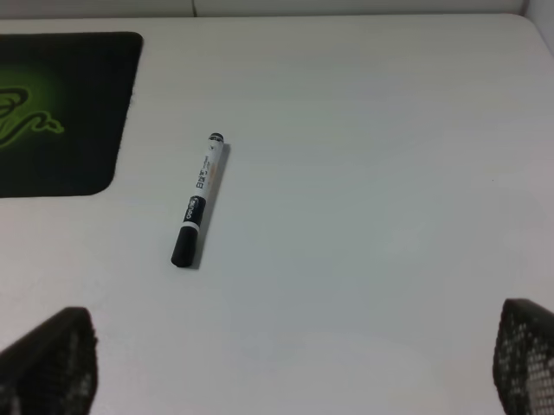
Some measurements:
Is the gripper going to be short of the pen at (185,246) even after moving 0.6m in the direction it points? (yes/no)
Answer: No.
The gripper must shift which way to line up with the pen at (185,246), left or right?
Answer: Left.
